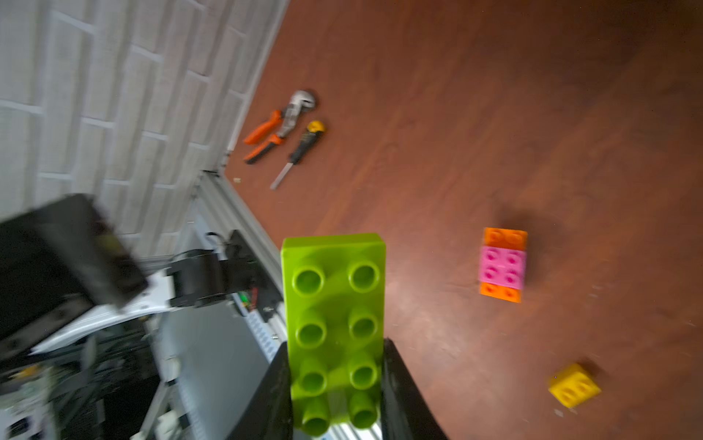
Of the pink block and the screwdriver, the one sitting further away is the screwdriver.
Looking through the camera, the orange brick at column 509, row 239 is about 23.8 cm away.
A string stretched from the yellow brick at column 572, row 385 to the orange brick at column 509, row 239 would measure 13.3 cm.
